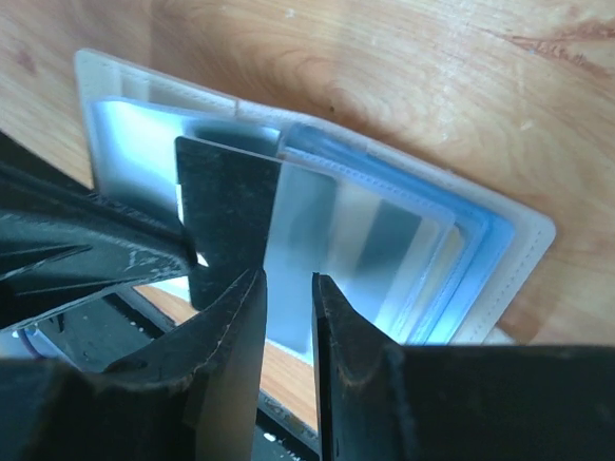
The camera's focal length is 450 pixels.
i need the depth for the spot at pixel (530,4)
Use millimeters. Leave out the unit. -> 105
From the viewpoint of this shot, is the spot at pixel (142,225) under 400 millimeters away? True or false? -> True.
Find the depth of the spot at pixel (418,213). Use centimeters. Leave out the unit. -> 12.6
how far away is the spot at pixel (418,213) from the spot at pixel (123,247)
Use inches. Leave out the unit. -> 3.9
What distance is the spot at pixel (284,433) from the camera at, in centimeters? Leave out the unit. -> 26.1
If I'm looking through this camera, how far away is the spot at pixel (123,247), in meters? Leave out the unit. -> 0.157
